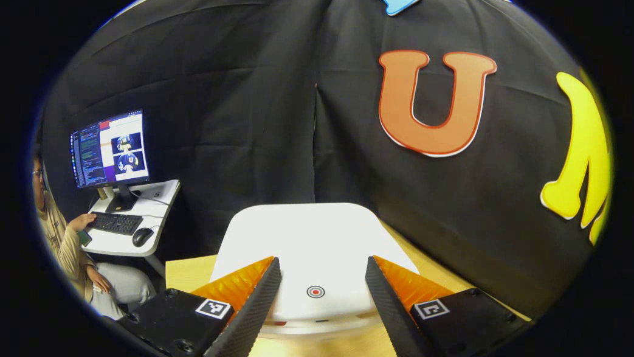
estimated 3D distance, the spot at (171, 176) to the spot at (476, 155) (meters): 1.152
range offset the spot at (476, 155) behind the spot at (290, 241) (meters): 0.094
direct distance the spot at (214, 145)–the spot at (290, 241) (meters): 0.710
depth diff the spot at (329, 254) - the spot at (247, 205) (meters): -0.704
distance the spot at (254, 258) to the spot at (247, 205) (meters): 0.767
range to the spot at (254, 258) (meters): 0.173
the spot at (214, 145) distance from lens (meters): 0.732
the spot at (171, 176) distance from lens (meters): 0.768
